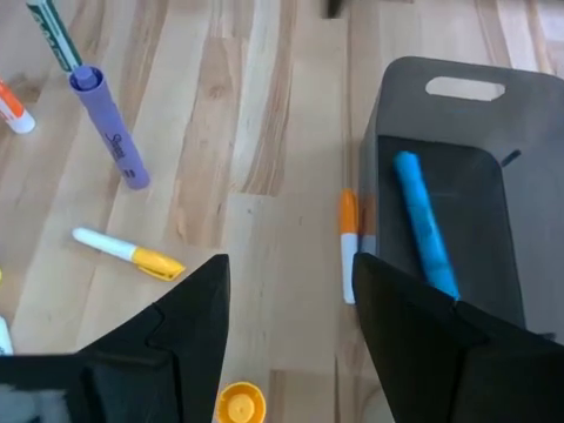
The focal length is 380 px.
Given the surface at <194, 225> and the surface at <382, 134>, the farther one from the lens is the surface at <382, 134>.
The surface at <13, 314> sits 0.251 m from the camera.
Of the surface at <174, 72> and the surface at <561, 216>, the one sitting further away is the surface at <174, 72>.
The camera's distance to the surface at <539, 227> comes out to 0.291 m.
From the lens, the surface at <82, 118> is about 0.320 m away.
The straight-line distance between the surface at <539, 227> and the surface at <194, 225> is 0.258 m.
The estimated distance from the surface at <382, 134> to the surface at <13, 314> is 0.316 m.
